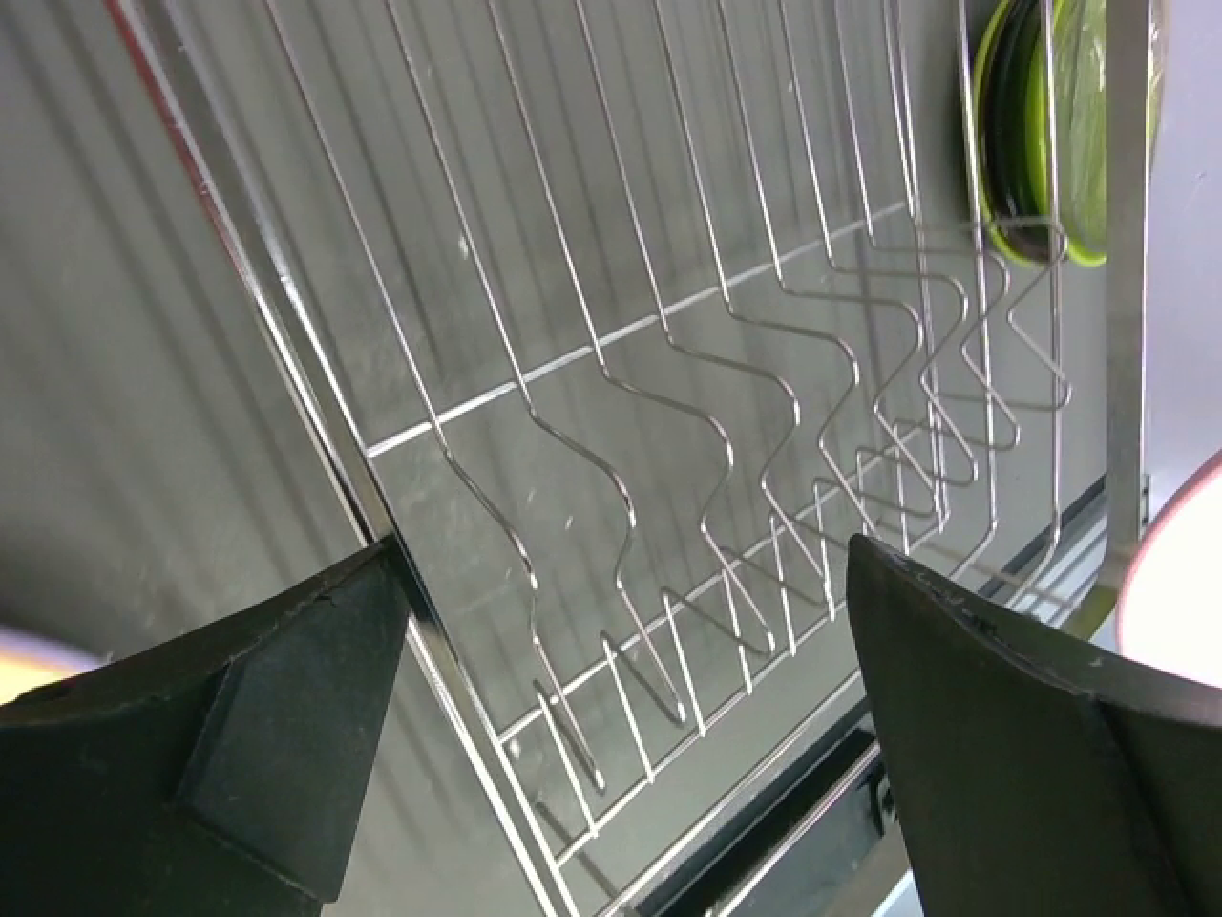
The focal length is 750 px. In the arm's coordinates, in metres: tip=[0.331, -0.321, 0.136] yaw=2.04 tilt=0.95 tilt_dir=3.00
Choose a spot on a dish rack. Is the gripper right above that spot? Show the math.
Dish rack: at (680, 325)
Going straight down, the gripper lands at: (405, 479)
Gap right in the image ≈ 0.114 m
Gap up in the image ≈ 0.050 m
Image right, in the arm's axes = (cos(yaw), sin(yaw)) = (cos(2.04), sin(2.04)) = (-0.452, 0.892)
Image up, in the arm's axes = (-sin(yaw), cos(yaw)) = (-0.892, -0.452)
Move = gap right × image right + gap up × image up = 0.114 × (-0.452, 0.892) + 0.050 × (-0.892, -0.452) = (-0.096, 0.079) m
Goal = tip + move = (0.331, -0.321) + (-0.096, 0.079) = (0.235, -0.242) m
Length of the move = √((-0.096)² + 0.079²) = 0.124 m
Lined up (within 0.02 m)? 0.124 ≥ 0.02, so no
